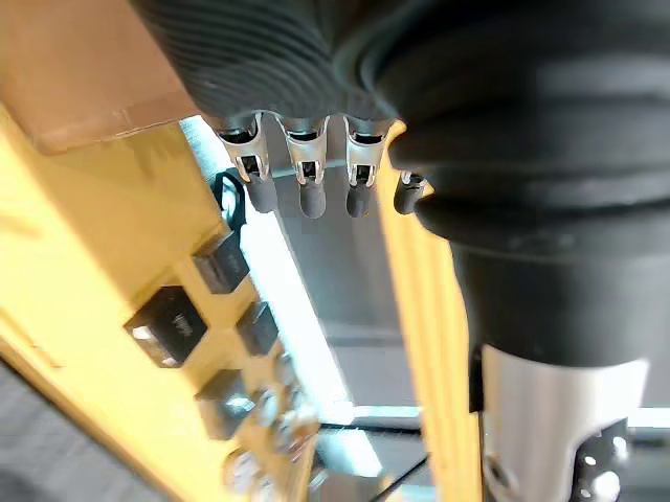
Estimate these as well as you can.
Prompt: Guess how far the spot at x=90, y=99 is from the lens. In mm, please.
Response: 312 millimetres.

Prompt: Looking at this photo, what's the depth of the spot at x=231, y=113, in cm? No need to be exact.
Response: 9 centimetres.

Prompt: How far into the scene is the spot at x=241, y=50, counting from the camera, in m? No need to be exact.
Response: 0.07 metres.

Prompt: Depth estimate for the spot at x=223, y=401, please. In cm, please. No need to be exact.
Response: 57 centimetres.

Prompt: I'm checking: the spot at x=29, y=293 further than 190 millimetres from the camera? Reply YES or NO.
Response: YES.

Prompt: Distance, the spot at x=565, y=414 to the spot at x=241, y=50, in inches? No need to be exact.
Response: 4 inches.

